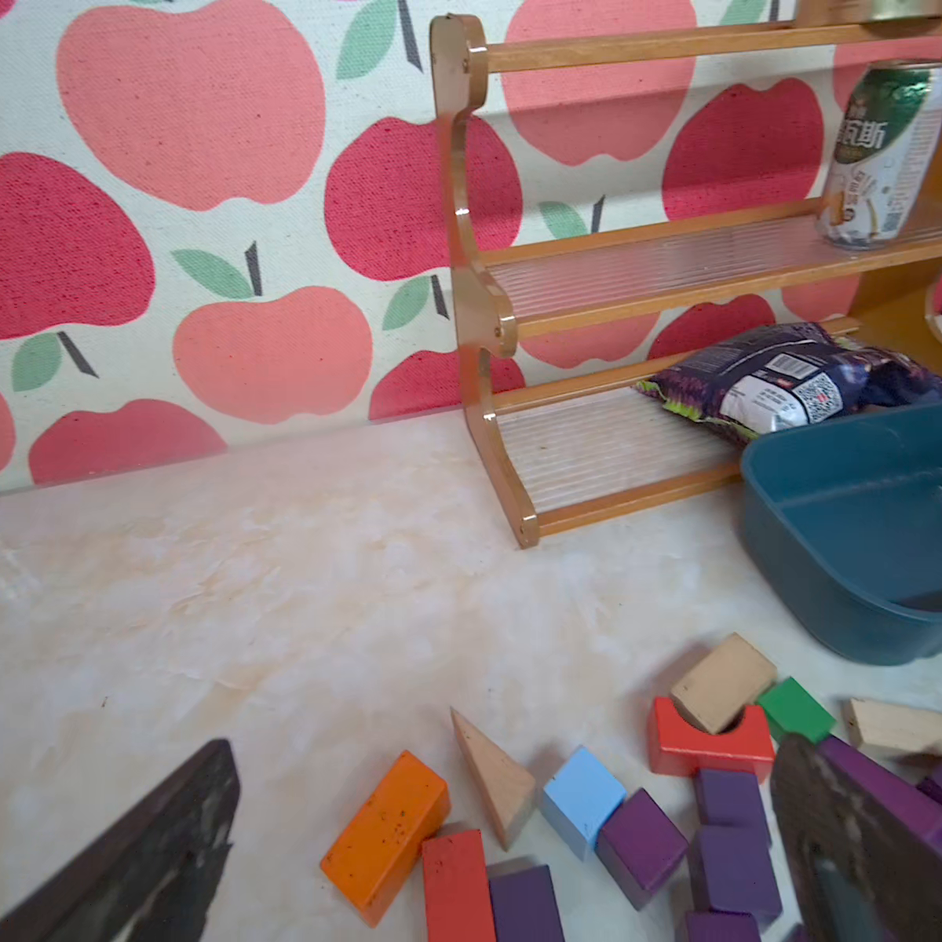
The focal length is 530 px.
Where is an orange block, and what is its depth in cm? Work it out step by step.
Location: (385, 837)
Edge pixels: (355, 815), (418, 859)
Span in pixels = sqrt((418 - 355)^2 + (859 - 815)^2) = 77 px
Actual span ≈ 3.6 cm
Distance = focal length * actual span / span in pixels = 530 * 3.6 / 77 = 24.8 cm
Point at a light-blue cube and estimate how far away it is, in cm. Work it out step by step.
Location: (584, 799)
Edge pixels: (555, 830), (611, 774)
Span in pixels = sqrt((611 - 555)^2 + (830 - 774)^2) = 79 px
Actual span ≈ 3.7 cm
Distance = focal length * actual span / span in pixels = 530 * 3.7 / 79 = 24.8 cm
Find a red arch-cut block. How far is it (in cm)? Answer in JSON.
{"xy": [669, 741], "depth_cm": 27.3}
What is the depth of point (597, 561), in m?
0.40
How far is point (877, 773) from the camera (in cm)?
26.8
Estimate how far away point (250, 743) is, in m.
0.31
